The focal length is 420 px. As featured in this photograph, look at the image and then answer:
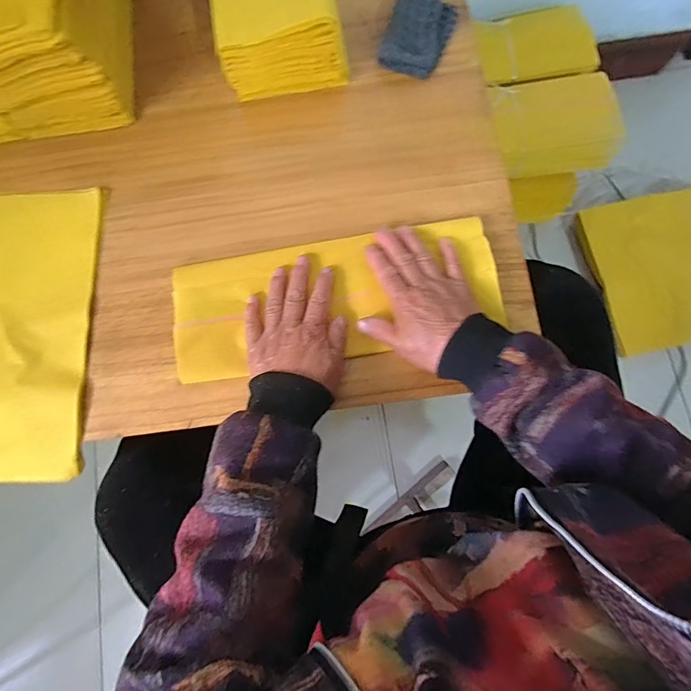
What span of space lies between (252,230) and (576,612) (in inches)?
15.98

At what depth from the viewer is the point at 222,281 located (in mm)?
427

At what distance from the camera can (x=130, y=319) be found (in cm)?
43.1

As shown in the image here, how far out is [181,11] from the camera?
48.4cm

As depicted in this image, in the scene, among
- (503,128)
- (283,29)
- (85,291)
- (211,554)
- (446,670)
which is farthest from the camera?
(503,128)

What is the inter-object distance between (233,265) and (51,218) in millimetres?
210

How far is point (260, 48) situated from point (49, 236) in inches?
11.68

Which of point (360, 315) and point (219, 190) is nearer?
point (360, 315)

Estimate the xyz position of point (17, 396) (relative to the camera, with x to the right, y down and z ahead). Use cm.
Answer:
(-32.2, 4.9, 41.9)

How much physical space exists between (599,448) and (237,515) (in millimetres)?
258

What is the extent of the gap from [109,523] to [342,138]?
18.22 inches

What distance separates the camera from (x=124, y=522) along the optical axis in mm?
419

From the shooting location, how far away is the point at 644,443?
292 mm

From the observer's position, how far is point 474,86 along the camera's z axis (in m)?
0.449

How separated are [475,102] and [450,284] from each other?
21.8 cm

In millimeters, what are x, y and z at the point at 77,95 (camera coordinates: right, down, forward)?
(-270, -253, 414)

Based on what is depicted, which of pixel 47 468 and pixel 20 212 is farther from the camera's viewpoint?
pixel 20 212

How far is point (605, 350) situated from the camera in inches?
17.33

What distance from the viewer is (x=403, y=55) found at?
0.444 m

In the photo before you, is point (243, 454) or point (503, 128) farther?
point (503, 128)

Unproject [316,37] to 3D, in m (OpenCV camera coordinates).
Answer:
(-0.028, -0.307, 0.402)

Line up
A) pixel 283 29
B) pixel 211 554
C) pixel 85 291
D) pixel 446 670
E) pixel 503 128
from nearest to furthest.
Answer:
1. pixel 446 670
2. pixel 211 554
3. pixel 283 29
4. pixel 85 291
5. pixel 503 128

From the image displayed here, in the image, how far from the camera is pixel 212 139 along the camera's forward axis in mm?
465
